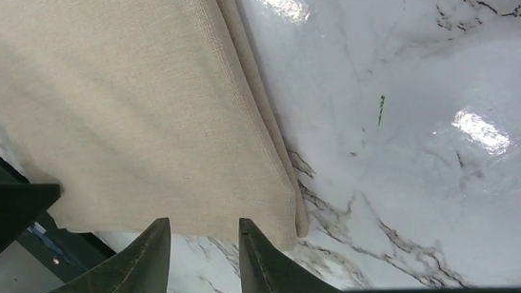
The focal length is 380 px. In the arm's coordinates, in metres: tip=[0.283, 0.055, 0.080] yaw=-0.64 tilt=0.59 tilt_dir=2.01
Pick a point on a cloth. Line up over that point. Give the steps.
Cloth: pixel (109, 57)
Going straight down, the gripper lands at: (264, 160)
Gap right in the image ~ -0.106 m
Gap up in the image ~ 0.034 m
Image right, in the arm's axes = (cos(yaw), sin(yaw)) = (cos(-0.64), sin(-0.64)) = (0.802, -0.597)
Image up, in the arm's axes = (-sin(yaw), cos(yaw)) = (0.597, 0.802)
Move = gap right * image right + gap up * image up = -0.106 * (0.802, -0.597) + 0.034 * (0.597, 0.802) = (-0.065, 0.091) m
New position = tip + move = (0.283, 0.055) + (-0.065, 0.091) = (0.218, 0.146) m
Distance to move = sqrt((-0.065)**2 + 0.091**2) = 0.112 m
Already lined up (within 0.02 m)? 0.112 >= 0.02, so no
